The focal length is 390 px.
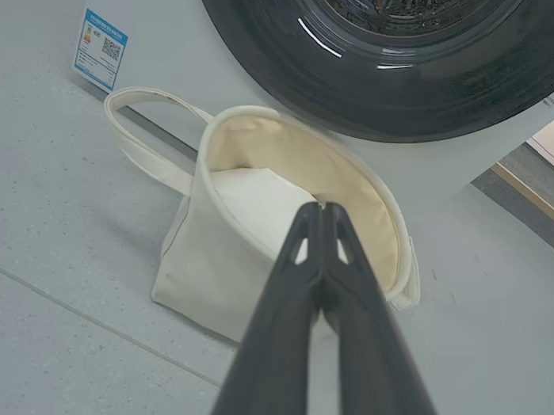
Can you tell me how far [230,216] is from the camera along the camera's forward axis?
400mm

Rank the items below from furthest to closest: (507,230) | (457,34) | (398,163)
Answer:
(507,230) → (398,163) → (457,34)

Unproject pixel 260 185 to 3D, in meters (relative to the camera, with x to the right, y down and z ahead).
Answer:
(-0.024, -0.032, 0.602)

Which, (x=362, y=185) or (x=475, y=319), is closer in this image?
(x=362, y=185)

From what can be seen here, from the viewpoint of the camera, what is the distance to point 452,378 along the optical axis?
73.9 cm

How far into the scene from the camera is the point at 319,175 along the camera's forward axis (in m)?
0.621

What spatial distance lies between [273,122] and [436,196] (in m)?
0.279

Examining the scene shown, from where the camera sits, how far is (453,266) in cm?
94.8

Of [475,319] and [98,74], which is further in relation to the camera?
[475,319]

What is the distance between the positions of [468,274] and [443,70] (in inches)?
26.88

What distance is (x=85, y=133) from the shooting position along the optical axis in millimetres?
649

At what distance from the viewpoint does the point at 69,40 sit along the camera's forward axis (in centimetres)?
74.4

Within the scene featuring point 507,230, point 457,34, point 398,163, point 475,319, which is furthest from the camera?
point 507,230

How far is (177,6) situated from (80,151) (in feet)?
0.873

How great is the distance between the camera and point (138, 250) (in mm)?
581

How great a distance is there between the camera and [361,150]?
1.911 ft

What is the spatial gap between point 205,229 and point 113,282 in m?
0.189

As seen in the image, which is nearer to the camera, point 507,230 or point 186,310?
point 186,310

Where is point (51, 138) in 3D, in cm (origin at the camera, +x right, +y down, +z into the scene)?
(-33.2, -10.4, 61.8)

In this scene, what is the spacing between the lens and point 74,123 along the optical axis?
0.650m

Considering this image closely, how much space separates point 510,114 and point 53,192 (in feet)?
1.992

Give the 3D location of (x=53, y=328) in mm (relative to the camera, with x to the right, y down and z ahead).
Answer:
(-247, 134, 483)

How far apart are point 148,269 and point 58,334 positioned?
126 mm
